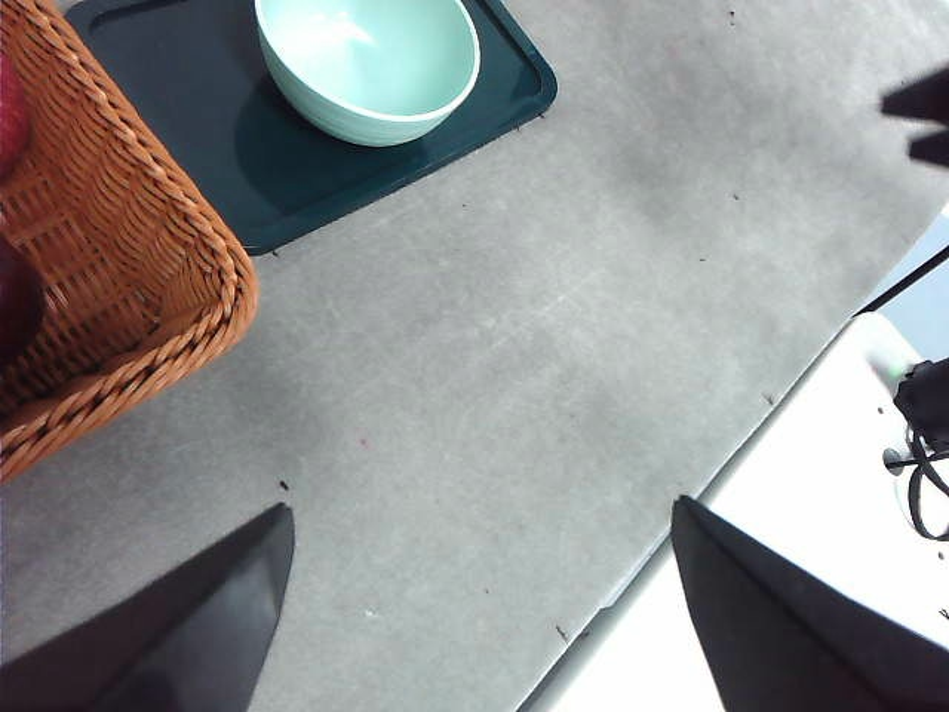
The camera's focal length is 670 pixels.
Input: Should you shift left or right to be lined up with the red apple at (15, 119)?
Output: left
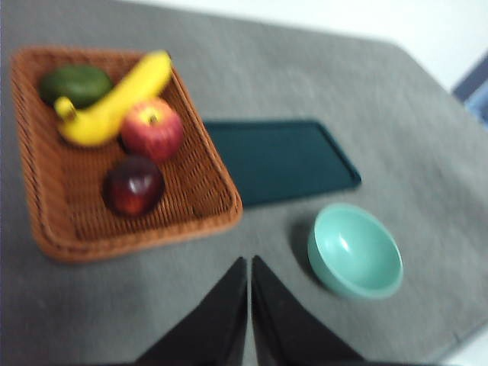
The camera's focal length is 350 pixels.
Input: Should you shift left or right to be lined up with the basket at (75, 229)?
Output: left
